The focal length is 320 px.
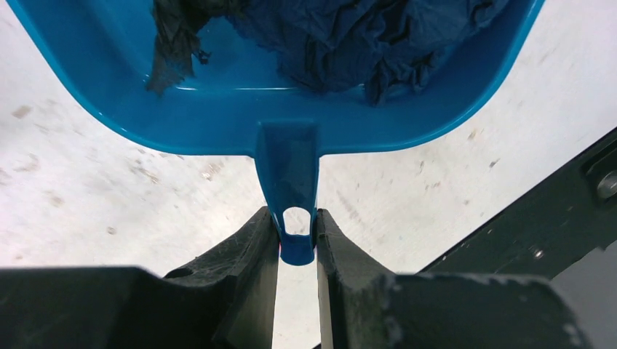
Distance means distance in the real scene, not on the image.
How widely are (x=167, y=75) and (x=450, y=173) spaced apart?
28.1cm

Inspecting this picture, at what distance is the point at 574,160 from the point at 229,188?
0.36 m

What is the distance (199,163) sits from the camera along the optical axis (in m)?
0.26

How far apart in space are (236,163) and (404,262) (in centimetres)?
20.5

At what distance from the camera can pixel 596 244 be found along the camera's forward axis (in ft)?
1.24

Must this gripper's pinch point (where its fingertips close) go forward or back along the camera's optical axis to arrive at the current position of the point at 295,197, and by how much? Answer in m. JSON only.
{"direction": "back", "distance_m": 0.032}

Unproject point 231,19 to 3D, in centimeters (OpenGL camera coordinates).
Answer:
(-2.2, 4.6, -9.1)

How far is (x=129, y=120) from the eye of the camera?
0.10 metres

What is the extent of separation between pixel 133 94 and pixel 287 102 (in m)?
0.05

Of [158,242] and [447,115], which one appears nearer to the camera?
[447,115]

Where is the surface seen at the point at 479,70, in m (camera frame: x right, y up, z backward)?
(0.046, 0.028, -0.083)

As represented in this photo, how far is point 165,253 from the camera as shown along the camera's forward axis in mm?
285

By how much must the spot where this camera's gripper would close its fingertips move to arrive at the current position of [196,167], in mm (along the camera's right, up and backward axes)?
(-87, 26, -115)

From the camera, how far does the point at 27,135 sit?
0.23 m

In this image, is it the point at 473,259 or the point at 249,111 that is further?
the point at 473,259

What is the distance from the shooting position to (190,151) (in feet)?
0.32

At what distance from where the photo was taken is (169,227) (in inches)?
10.93

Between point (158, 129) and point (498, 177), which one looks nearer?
point (158, 129)

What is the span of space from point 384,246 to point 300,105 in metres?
0.25

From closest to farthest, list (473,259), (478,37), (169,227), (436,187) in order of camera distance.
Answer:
(478,37), (169,227), (436,187), (473,259)

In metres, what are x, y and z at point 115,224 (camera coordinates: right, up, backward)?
(-0.164, -0.039, -0.268)

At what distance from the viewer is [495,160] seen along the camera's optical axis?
31.4cm

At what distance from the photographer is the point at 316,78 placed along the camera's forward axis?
0.10 m

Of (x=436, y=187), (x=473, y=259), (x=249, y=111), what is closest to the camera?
(x=249, y=111)

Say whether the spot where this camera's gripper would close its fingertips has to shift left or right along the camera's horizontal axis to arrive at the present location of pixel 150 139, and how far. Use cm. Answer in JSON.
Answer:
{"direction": "left", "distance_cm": 4.3}

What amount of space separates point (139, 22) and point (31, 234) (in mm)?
261

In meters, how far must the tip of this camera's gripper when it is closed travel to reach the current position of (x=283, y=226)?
0.03
